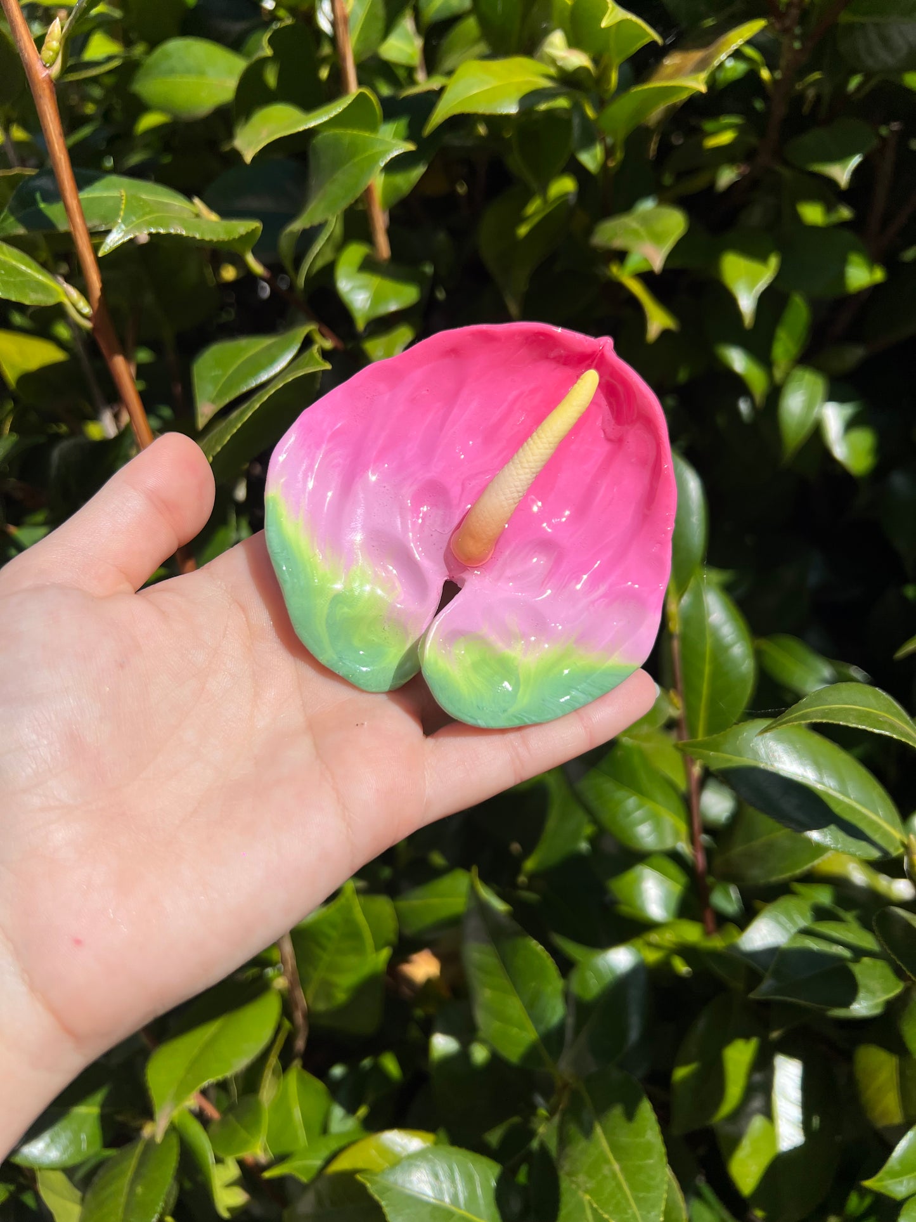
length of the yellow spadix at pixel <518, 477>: 6 cm
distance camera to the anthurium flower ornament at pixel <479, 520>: 27 cm
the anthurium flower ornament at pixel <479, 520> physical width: 10 cm
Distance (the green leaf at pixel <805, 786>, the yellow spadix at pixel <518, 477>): 10 cm
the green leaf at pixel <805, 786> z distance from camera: 25 cm
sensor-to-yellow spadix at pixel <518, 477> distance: 26 cm
